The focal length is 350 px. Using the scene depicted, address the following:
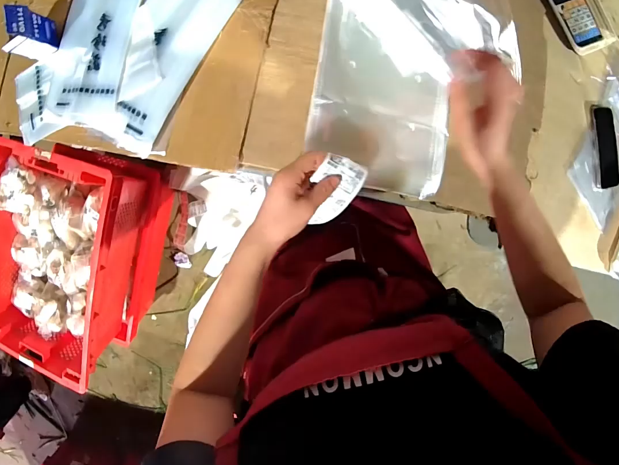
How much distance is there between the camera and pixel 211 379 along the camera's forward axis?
36.0 cm

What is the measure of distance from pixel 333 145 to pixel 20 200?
0.797 metres

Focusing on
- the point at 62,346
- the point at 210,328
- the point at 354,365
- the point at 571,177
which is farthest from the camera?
the point at 62,346

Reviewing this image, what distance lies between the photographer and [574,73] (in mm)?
506

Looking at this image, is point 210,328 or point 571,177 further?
point 571,177

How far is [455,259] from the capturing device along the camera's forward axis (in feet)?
5.039

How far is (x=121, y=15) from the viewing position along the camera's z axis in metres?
0.412

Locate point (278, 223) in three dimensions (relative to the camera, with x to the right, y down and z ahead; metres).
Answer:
(-0.034, -0.009, 0.382)

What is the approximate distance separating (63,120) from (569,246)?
3.112ft

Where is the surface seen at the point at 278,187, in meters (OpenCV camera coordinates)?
(-0.034, -0.050, 0.391)

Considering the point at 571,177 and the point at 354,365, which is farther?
the point at 571,177

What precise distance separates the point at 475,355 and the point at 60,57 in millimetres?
679

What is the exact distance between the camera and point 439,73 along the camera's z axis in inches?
18.30

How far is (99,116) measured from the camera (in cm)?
44.5

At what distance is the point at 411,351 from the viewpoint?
0.810ft

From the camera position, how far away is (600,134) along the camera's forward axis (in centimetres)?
50.9

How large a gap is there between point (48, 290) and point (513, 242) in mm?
1155

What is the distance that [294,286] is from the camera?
528mm

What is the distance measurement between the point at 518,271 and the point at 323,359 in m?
0.256

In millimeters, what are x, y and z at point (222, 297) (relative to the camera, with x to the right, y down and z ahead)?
(-94, 71, 373)

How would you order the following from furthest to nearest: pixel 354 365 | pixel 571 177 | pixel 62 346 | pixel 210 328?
pixel 62 346
pixel 571 177
pixel 210 328
pixel 354 365

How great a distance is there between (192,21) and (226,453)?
52.7cm
